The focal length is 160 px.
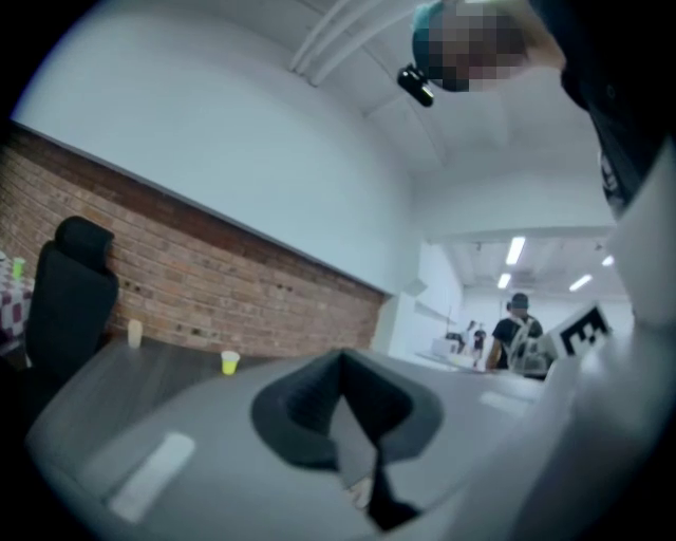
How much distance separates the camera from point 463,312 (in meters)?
5.405

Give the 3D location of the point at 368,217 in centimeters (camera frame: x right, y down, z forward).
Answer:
(23.2, -42.9, 125.3)

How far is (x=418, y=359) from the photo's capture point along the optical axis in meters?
1.743

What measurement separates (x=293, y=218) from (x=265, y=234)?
17.7 cm

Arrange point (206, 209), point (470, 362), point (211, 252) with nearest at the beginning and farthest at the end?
point (206, 209), point (211, 252), point (470, 362)

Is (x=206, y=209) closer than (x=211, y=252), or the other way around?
(x=206, y=209)

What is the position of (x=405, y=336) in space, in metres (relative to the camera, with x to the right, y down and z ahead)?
(0.720, 0.737, 1.611)

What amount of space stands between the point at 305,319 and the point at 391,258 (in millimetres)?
973

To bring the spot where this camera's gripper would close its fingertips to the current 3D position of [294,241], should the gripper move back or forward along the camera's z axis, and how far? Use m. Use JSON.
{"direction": "forward", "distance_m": 0.714}

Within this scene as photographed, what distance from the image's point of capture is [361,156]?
1.217 m

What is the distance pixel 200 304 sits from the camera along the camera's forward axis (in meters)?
0.612

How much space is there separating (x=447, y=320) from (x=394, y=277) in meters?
3.046

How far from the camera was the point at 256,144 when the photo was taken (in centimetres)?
64.9

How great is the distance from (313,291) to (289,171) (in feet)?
2.460

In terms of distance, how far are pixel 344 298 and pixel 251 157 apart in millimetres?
1112

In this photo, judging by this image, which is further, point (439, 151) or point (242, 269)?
point (439, 151)

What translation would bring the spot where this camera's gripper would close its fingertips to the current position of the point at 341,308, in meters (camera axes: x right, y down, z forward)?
(0.009, 0.250, 1.130)

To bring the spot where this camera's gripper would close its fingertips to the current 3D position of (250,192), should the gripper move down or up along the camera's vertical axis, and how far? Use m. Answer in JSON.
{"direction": "up", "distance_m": 0.420}

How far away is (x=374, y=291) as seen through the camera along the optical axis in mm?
1544

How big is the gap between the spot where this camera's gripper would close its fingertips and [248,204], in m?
0.784

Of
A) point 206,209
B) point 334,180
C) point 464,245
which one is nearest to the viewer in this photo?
point 206,209

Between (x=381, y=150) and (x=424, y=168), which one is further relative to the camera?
(x=424, y=168)

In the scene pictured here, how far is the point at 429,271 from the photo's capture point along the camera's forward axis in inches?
66.08

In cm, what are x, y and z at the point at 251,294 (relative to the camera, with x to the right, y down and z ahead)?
(-47.0, 13.2, 79.1)

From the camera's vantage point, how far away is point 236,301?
731 millimetres

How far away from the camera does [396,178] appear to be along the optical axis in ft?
5.380

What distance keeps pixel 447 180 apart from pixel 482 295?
5965 millimetres
